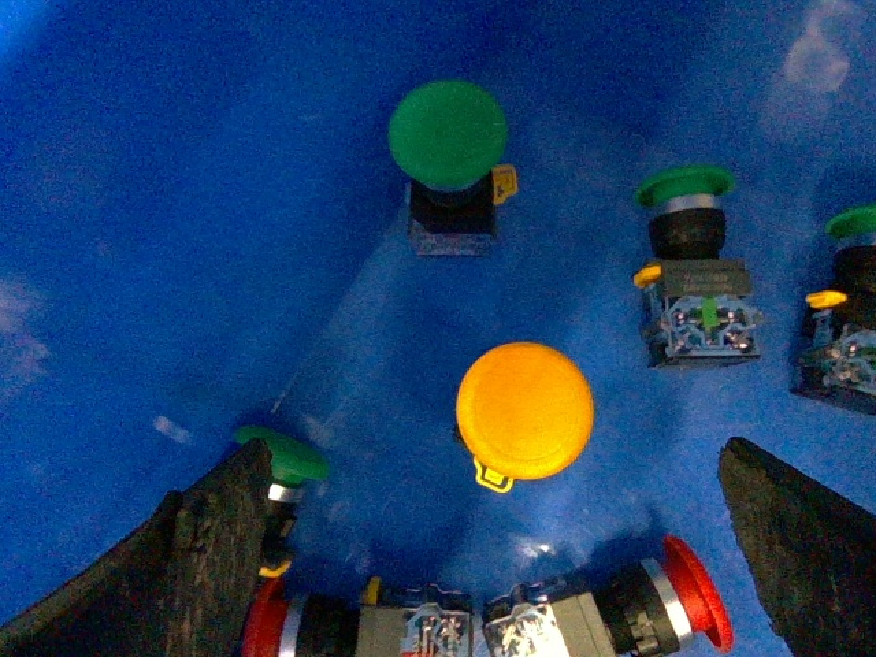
The yellow button at x=524, y=403 — depth?
A. 15 cm
B. 31 cm
C. 8 cm

A. 15 cm

For my lab report, what is the width of the yellow button at x=524, y=403?
A. 15 cm
B. 9 cm
C. 6 cm
D. 4 cm

D. 4 cm

